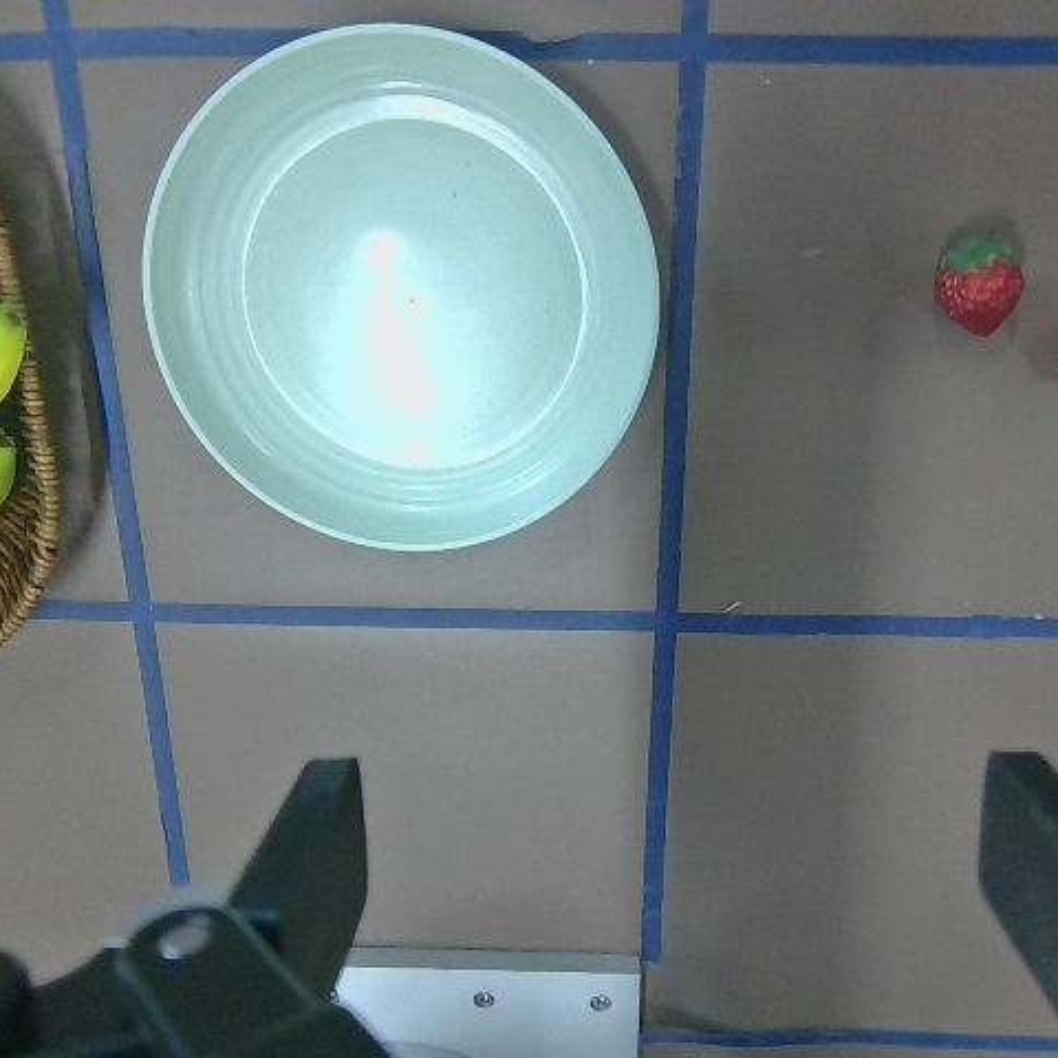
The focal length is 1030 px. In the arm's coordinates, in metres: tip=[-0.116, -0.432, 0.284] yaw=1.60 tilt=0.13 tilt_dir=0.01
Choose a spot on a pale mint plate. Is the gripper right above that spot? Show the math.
Pale mint plate: pixel (400, 270)
Spot straight below the gripper: (641, 405)
Gap right in the image ≈ -0.096 m
Gap up in the image ≈ 0.052 m
Image right, in the arm's axes = (cos(yaw), sin(yaw)) = (cos(1.60), sin(1.60)) = (-0.029, 1.000)
Image up, in the arm's axes = (-sin(yaw), cos(yaw)) = (-1.000, -0.029)
Move = gap right × image right + gap up × image up = -0.096 × (-0.029, 1.000) + 0.052 × (-1.000, -0.029) = (-0.049, -0.098) m
Goal = tip + move = (-0.116, -0.432) + (-0.049, -0.098) = (-0.165, -0.530) m
Length of the move = √((-0.049)² + (-0.098)²) = 0.110 m
Lined up (within 0.02 m)? 0.110 ≥ 0.02, so no
